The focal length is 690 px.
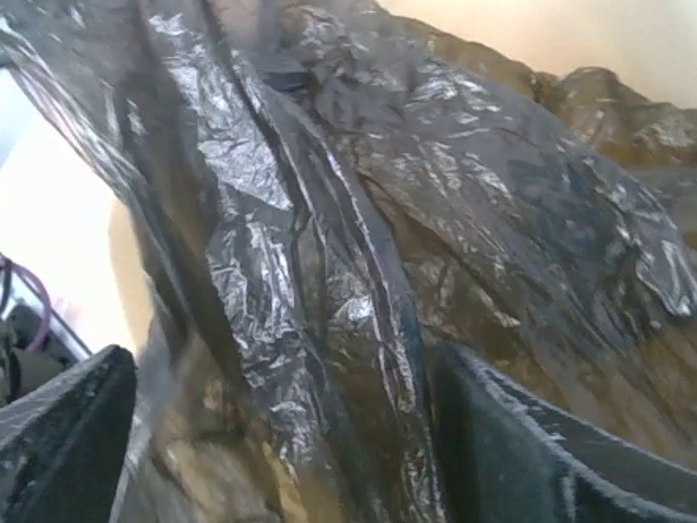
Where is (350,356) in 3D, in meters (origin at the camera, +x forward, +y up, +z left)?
(0.133, -0.018, 0.000)

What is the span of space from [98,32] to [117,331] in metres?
0.467

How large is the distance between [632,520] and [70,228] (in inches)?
25.41

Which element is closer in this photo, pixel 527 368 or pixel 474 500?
pixel 474 500

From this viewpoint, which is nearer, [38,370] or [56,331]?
[38,370]

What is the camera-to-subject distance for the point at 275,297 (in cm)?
13.4

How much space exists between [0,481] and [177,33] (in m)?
0.107

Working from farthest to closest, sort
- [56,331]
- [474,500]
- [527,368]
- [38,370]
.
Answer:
[56,331]
[38,370]
[527,368]
[474,500]

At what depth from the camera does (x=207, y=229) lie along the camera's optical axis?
0.140m

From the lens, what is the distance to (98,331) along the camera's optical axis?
58.5cm

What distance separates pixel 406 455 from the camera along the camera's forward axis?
0.129 metres

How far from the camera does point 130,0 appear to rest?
0.503 feet

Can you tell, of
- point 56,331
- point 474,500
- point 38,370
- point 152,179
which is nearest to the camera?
point 474,500

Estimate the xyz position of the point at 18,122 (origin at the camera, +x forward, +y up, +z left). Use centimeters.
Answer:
(76.1, 16.1, 38.2)

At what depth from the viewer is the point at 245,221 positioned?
139mm

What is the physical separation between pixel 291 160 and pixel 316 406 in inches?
2.04

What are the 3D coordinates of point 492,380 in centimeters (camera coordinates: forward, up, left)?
(11.9, -2.0, -2.4)

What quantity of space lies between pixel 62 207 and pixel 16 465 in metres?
0.619

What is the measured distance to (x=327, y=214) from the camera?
142mm

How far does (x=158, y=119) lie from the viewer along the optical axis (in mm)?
145

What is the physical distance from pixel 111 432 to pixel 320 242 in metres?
0.054

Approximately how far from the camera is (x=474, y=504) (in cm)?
11.3
